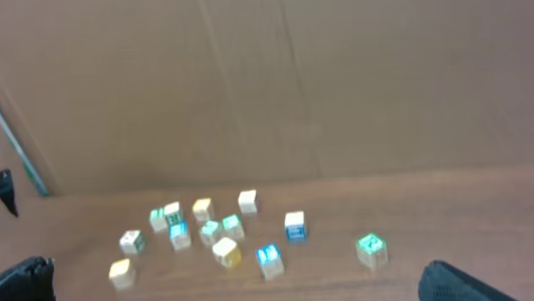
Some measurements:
- Keeping the pineapple-picture cube at [226, 251] visible while masking the green-faced cube at [370, 245], from which side of the image should a card slide in: right or left?
- right
- To start with the leftmost of the two items in the image, which should the arm pick up, the green-faced cube at [370, 245] or the pineapple-picture cube at [226, 251]?
- the pineapple-picture cube
